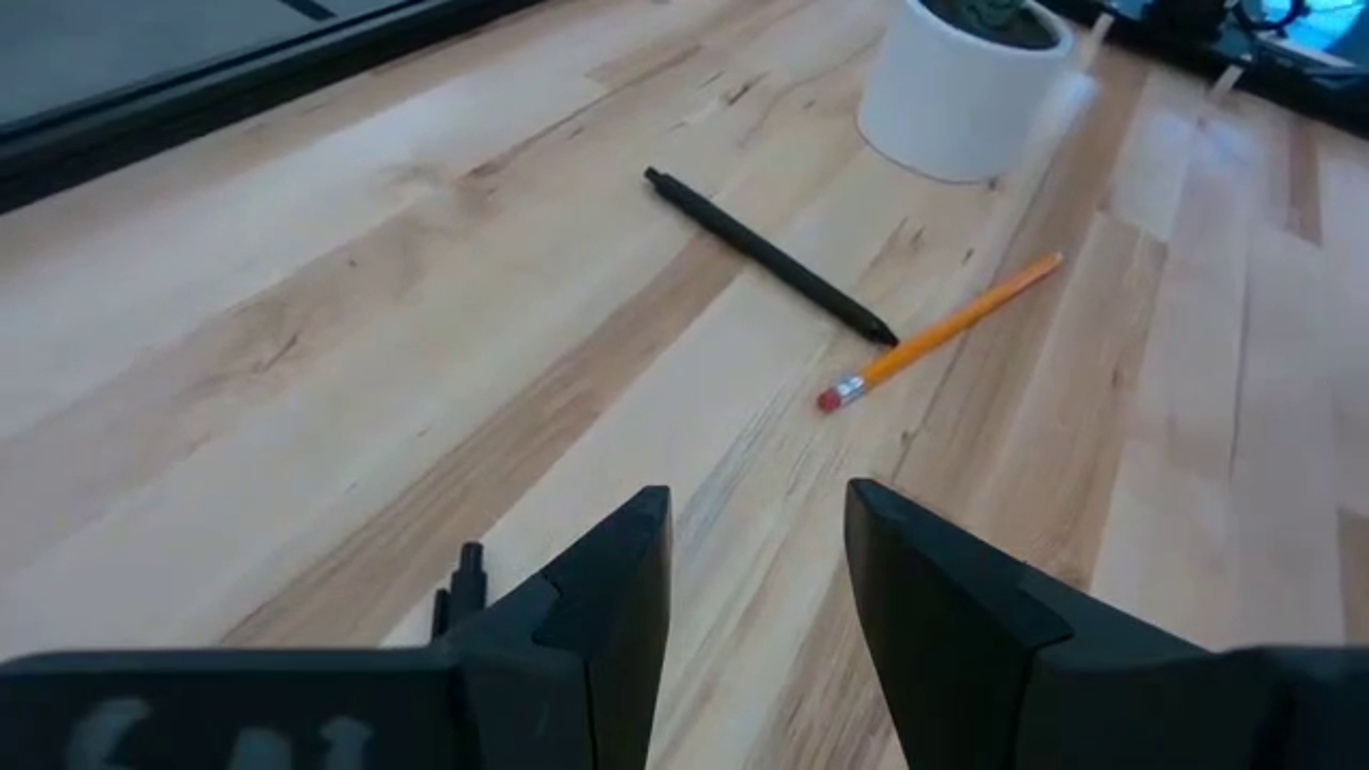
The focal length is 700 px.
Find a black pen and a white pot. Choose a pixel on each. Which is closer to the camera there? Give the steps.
Black pen: at (771, 257), depth ~ 31.6 cm
White pot: at (963, 86), depth ~ 35.6 cm
Comparison: 31.6 < 35.6
Closer to the camera: black pen
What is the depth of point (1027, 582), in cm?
7.1
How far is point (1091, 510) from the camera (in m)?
0.267
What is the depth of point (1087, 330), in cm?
33.5
